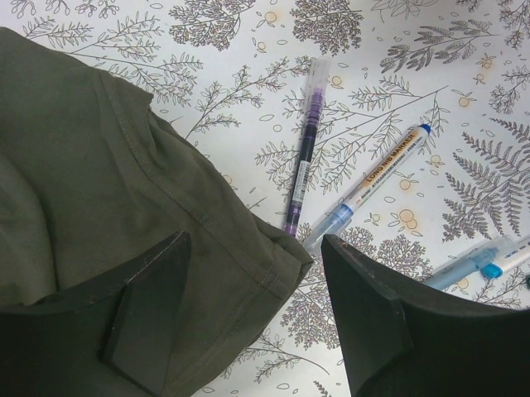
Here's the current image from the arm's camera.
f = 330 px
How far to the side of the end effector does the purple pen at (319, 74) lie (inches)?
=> 1.8 inches right.
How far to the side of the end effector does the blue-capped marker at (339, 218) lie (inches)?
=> 2.3 inches right.
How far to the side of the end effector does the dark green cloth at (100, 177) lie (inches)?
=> 3.8 inches left.
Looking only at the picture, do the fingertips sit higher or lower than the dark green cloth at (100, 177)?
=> Lower.
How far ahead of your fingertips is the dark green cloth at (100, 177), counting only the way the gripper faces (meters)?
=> 0.057 meters.
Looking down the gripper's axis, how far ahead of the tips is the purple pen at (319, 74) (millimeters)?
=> 151 millimeters.
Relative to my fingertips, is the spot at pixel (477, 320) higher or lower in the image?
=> Lower.
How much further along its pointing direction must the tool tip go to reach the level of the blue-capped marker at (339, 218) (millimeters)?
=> 57 millimeters.
